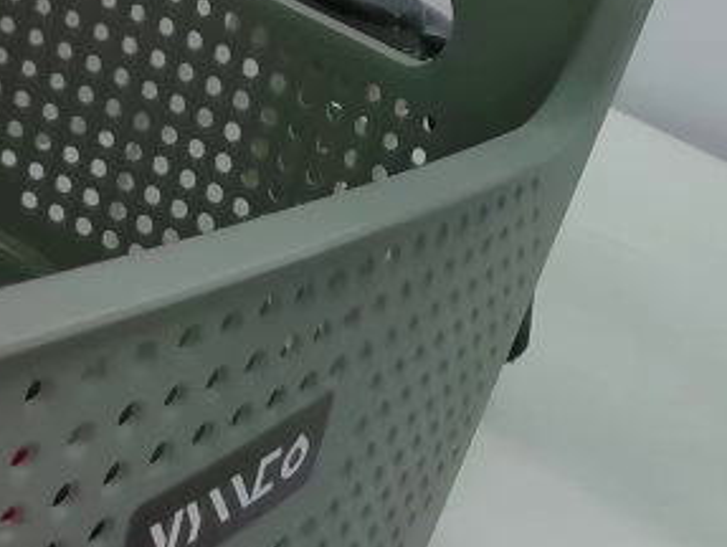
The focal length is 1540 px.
The distance from the camera to the spot at (21,457) comes out to 20 cm.
Relative to the camera, the bin wall at pixel (183,370) sits at a depth of 23 cm.
The direct distance between the bin wall at pixel (183,370) and the spot at (591,358) works out to 40 cm.
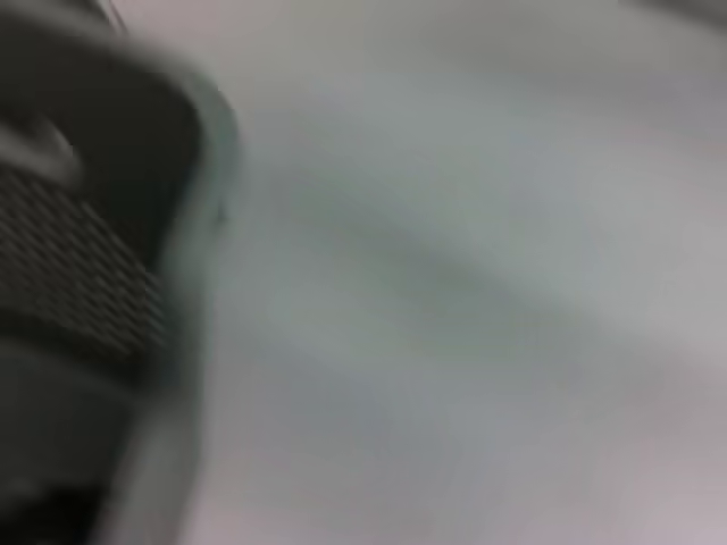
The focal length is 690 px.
The distance from the camera to the bin at pixel (103,284) comes out to 28 cm.
Relative to the camera, the spot at (475,472) sits at a depth of 34 cm.
The direct distance between the spot at (476,162) and the bin at pixel (103,284) works out to 27 cm.
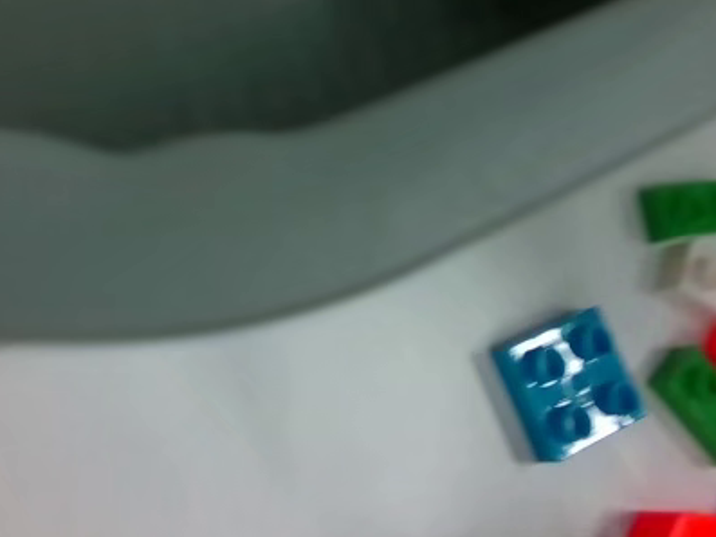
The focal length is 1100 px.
The distance from the camera to the blue block at pixel (565,386) comes out to 29 cm.
Relative to the camera, the spot at (276,381) sits at a depth of 26 cm.
The direct distance between the spot at (78,103) and the blue block at pixel (565,386) works out to 14 cm.
